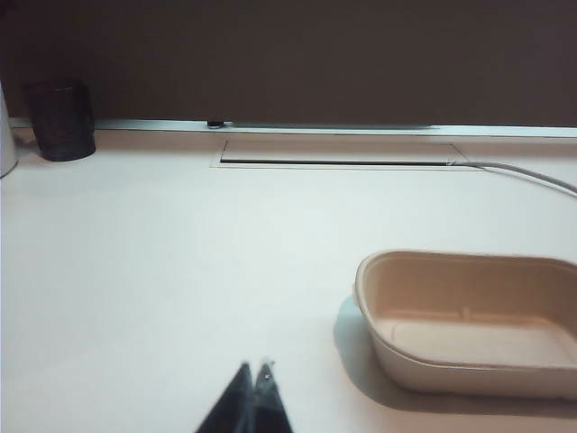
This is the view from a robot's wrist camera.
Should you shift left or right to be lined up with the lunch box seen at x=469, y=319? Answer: right
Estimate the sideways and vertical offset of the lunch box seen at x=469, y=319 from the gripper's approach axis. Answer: right: 146 mm, down: 152 mm
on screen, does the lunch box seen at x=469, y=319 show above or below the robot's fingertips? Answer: above
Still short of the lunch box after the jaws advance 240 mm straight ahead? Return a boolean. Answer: false
